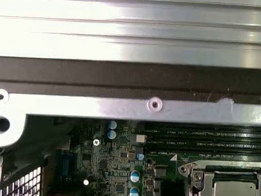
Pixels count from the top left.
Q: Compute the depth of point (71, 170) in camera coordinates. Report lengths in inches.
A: The depth is 9.0 inches.
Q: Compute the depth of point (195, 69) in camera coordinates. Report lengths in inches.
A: The depth is 2.9 inches.
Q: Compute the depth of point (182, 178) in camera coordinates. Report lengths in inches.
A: The depth is 8.7 inches.
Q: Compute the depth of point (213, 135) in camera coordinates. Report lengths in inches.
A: The depth is 8.6 inches.
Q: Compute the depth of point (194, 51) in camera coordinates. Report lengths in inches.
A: The depth is 9.8 inches.
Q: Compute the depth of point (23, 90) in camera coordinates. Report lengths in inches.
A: The depth is 3.2 inches.
